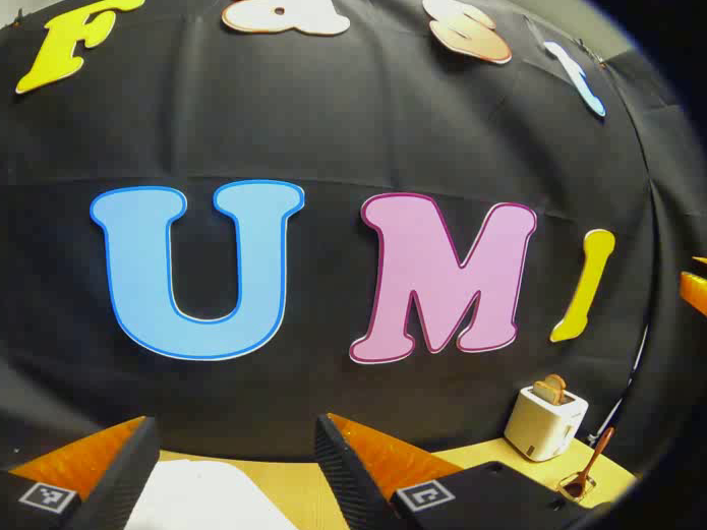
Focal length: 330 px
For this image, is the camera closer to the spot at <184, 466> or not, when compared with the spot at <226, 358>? Yes.
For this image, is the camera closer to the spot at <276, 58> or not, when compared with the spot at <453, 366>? Yes.
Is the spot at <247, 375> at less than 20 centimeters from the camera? No.
